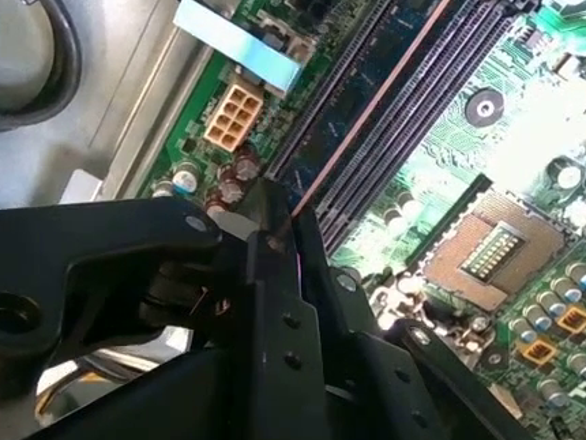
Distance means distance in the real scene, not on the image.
Between the point at <221, 181> and the point at <33, 38>, how far is it?

0.07 m

Between the point at <502, 333> and the point at <32, 319>, how far is it?

0.19 m

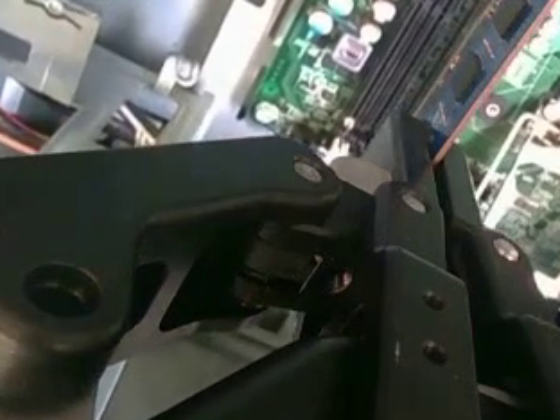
Between the point at <175, 201> and the point at <368, 112>, how far is it?

0.18 m

Between the point at <128, 90> and the point at <148, 250>, how far is it?

0.18 m

